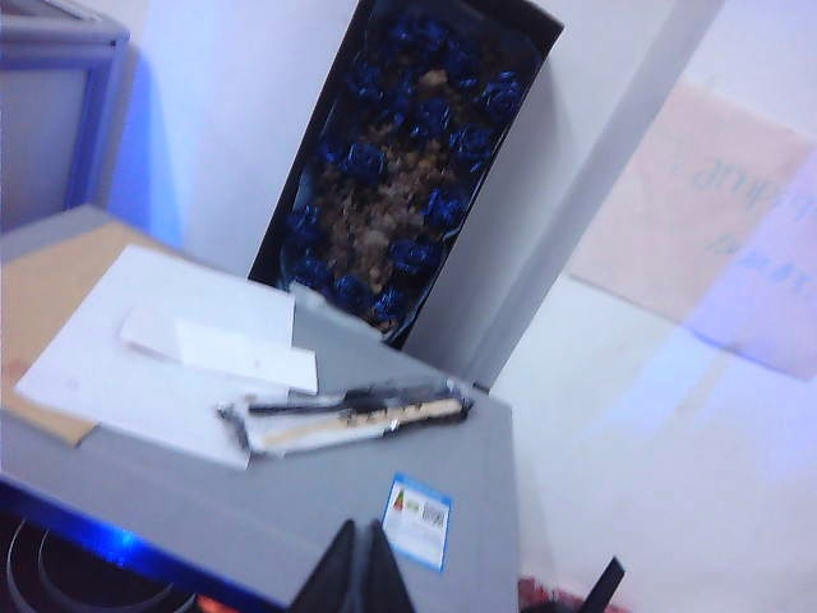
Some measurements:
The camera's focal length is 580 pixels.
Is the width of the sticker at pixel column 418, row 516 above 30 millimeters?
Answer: Yes.
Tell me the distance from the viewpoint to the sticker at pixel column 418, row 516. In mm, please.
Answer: Roughly 389 millimeters.
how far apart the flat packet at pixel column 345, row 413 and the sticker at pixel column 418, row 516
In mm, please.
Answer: Roughly 92 millimeters.
